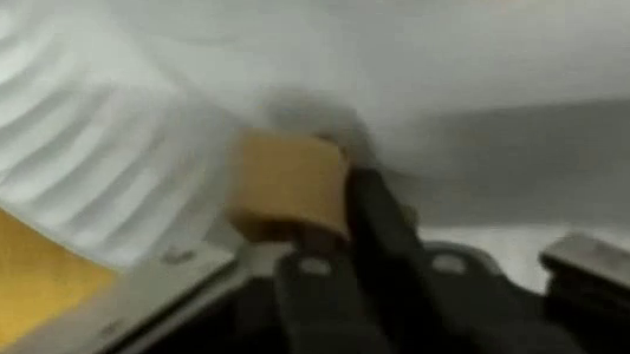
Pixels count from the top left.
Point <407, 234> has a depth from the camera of 0.144 meters.
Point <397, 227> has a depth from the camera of 0.146 meters.
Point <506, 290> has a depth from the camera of 0.131 meters.
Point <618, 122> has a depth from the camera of 0.164 meters.
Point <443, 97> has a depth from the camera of 0.161 meters.
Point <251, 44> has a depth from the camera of 0.152 meters.
